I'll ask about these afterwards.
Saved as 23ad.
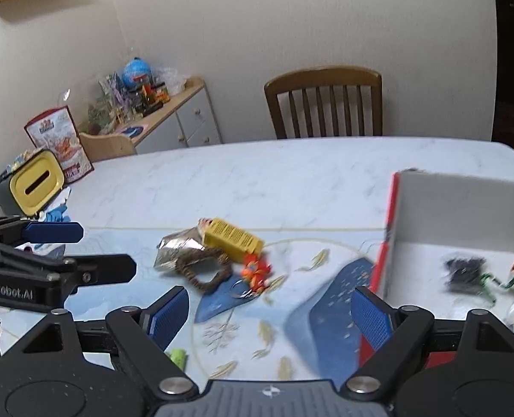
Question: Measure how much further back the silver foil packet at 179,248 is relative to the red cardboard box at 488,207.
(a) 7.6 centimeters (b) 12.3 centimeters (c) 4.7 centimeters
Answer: b

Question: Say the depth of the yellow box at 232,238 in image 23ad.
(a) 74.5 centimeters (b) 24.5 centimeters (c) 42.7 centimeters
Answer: c

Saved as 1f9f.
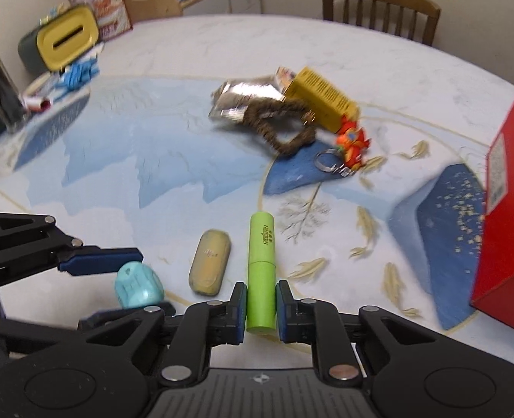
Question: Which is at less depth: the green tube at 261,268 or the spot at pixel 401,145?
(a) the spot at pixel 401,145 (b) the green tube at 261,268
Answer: b

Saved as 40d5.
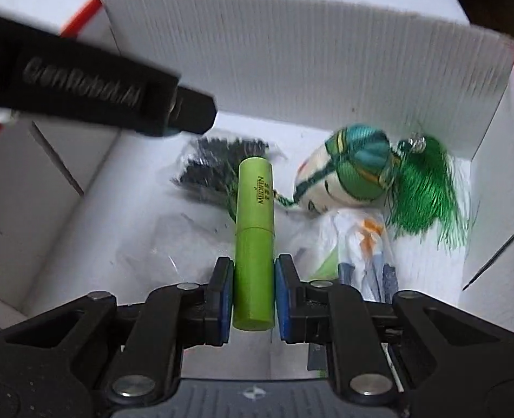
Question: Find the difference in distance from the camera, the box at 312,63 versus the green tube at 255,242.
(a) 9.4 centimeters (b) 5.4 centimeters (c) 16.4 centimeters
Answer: a

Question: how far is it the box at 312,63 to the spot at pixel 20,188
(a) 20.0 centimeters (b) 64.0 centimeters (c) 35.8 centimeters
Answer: a

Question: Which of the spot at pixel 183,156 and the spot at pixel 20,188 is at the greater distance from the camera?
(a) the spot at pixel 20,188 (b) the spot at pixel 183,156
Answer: b

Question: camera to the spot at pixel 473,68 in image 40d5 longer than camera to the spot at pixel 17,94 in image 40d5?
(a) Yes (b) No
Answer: a

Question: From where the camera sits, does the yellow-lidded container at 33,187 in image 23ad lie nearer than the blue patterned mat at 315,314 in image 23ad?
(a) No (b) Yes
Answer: a

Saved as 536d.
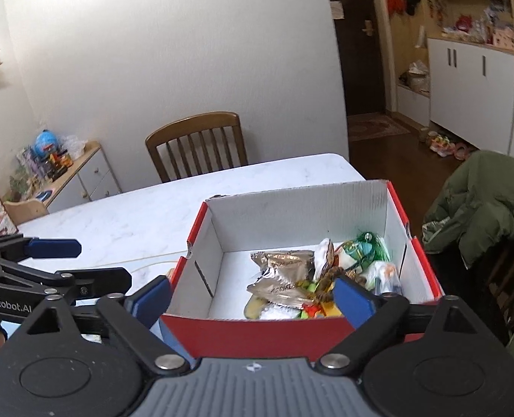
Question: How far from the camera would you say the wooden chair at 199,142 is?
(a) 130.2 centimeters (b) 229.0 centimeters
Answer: a

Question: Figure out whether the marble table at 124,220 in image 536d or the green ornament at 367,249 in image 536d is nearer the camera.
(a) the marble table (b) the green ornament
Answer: b

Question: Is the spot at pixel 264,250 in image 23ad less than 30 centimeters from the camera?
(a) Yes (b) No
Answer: b

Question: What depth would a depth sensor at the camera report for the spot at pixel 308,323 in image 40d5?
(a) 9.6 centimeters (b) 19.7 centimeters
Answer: a

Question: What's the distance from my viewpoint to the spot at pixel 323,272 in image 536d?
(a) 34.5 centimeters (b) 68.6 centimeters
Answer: a

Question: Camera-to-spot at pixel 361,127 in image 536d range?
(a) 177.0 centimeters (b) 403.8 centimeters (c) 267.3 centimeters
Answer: c

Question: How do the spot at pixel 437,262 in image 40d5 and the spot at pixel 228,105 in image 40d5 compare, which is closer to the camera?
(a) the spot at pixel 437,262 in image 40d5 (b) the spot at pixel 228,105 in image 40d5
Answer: a

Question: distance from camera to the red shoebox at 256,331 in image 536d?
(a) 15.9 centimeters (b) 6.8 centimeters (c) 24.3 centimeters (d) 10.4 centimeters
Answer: c

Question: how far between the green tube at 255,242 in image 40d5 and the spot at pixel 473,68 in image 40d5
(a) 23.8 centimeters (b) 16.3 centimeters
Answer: b

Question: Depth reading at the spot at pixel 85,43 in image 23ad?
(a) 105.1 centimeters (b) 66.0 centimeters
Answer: a

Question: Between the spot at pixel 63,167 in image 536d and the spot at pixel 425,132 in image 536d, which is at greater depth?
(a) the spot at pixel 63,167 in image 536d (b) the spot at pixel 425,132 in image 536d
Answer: b

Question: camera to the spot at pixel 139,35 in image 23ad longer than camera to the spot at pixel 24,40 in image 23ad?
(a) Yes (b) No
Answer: a

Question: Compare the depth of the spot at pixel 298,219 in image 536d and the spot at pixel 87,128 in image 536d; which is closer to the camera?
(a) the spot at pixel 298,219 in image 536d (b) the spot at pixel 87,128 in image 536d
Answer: a

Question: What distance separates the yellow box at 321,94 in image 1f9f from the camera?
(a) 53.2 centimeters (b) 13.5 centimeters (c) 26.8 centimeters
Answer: c

